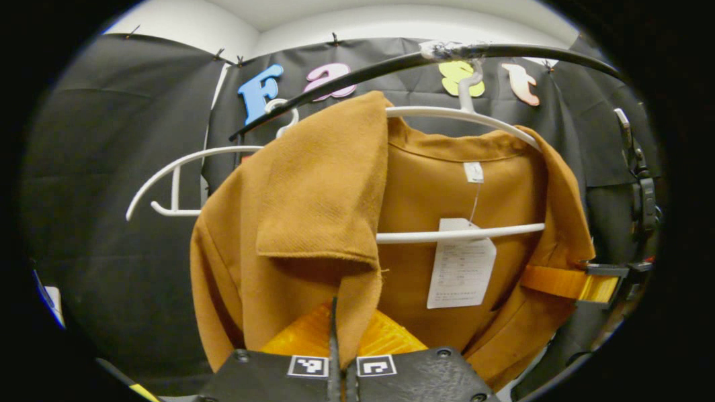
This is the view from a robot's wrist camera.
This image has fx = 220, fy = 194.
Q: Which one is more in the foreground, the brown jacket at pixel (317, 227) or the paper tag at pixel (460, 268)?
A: The brown jacket is nearer the lens.
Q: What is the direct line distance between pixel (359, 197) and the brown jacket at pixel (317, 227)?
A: It comes to 0.9 inches.
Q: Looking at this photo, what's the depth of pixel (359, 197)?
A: I'd say 3.5 inches.
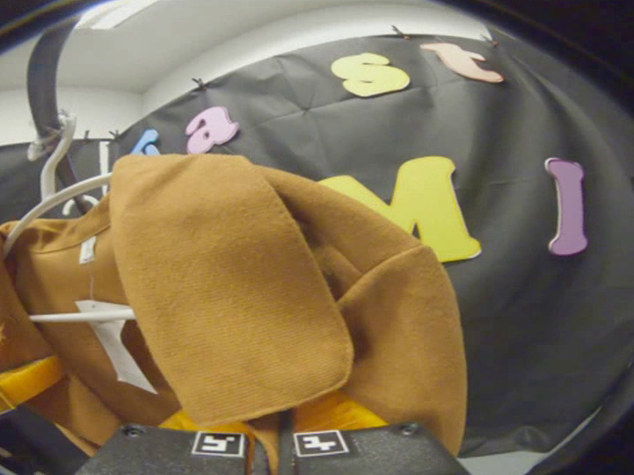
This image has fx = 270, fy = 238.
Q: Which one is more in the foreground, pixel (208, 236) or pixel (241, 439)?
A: Pixel (241, 439) is nearer the lens.
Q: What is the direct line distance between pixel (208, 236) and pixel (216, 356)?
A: It comes to 1.9 inches.
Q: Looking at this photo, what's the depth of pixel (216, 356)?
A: I'd say 2.9 inches.
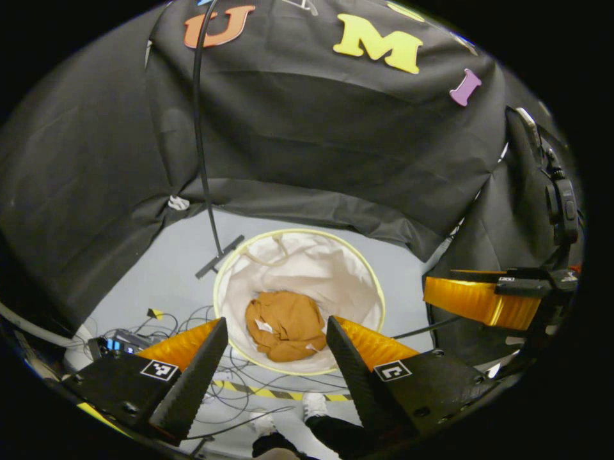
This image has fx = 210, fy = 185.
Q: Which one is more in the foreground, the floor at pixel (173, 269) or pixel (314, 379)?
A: Pixel (314, 379) is nearer the lens.
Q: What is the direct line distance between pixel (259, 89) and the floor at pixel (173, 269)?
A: It comes to 39.6 inches.
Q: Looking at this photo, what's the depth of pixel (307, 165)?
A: I'd say 34.8 inches.
